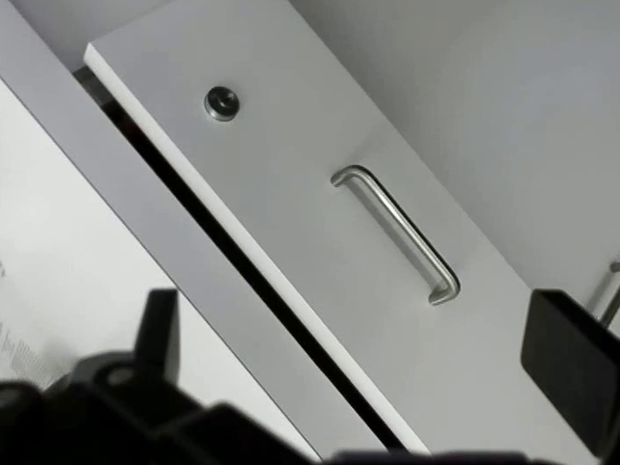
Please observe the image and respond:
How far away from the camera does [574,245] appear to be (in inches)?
24.87

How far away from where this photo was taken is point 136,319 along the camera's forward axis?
0.431m

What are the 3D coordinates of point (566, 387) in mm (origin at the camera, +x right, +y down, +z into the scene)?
(55, 34, 147)

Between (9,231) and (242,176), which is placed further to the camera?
(9,231)

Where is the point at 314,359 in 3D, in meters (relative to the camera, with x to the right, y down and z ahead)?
(0.002, 0.083, 0.421)

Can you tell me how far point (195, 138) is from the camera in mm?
402

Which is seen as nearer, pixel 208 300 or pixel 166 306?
pixel 166 306

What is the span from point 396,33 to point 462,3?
0.120 metres

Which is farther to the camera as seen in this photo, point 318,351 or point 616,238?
point 616,238

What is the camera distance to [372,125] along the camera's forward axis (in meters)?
0.490

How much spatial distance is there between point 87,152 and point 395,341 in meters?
0.231

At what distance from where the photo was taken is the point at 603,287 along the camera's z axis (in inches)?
24.71

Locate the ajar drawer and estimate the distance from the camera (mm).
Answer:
(308, 220), 426 mm

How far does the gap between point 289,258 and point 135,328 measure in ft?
0.415

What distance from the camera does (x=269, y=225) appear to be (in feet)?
1.338

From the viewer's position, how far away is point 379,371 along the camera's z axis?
16.34 inches

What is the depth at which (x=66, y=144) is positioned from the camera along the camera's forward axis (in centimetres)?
37.1

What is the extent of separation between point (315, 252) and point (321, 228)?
0.019m
